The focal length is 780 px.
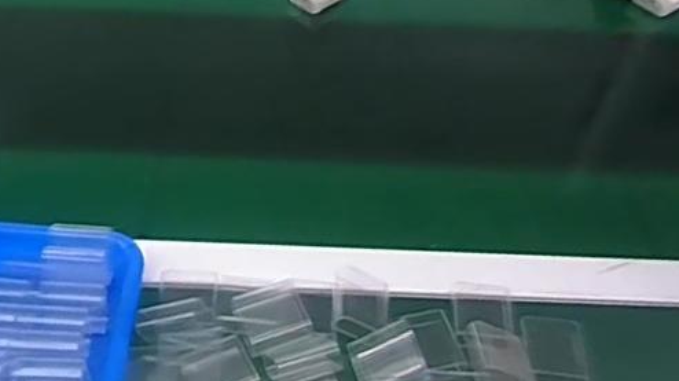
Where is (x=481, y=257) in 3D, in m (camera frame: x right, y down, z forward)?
(0.107, 0.051, 0.616)

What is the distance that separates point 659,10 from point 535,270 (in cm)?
44.0

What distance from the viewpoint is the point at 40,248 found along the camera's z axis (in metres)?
0.527

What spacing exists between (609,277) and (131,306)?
364 mm

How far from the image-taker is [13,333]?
0.489m

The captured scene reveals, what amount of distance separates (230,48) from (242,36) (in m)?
0.019

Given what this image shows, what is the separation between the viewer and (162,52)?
800 millimetres

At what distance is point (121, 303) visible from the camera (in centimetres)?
53.3

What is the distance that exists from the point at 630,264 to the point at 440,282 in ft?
0.507

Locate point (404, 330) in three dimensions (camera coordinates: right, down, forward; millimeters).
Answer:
(44, 97, 557)

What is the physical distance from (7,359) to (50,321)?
0.119ft

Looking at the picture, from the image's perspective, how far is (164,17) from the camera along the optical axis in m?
0.791

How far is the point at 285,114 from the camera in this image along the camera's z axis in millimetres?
838

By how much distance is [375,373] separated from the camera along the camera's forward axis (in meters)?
0.534

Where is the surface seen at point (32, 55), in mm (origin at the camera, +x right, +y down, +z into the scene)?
(-310, -136, 750)

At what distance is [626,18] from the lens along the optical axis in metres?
0.921

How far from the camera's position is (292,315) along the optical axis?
1.792 ft
